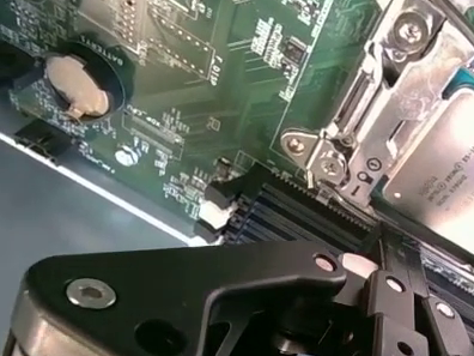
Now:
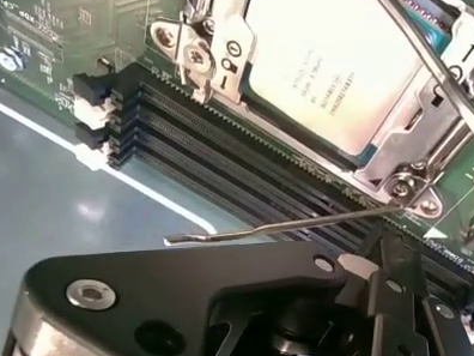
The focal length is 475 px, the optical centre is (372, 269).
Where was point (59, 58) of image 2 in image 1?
[177, 155]
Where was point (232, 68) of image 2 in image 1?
[368, 180]
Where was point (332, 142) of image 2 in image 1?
[456, 243]
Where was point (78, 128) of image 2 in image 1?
[198, 225]
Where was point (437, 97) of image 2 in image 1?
out of view
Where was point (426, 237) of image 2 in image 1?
out of view
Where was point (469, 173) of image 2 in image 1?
out of view
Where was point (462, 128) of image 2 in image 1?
out of view
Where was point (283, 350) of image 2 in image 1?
on the gripper
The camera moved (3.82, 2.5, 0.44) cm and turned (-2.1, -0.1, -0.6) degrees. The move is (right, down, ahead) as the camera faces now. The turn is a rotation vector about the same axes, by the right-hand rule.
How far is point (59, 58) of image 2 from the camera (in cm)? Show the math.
In image 1: (177, 155)
Lens distortion: too large to triangulate
Depth by eye ≈ 15.6 cm
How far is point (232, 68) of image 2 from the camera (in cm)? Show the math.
In image 1: (368, 180)
Lens distortion: small
Without the rotation = (368, 180) rotated by (2.1, 0.1, 0.6) degrees = (370, 162)
Disparity in x = 370 − 232 = 138 px
Pixels from centre = 370 − 372 = -2 px
Depth = (focal length × move right − pixels from centre × move ahead) / disparity = (475 × 3.82 − (-2) × 0.44) / 138 = (1814.5 − (-0.88)) / 138 = 1815.38 / 138 = 13.2 cm
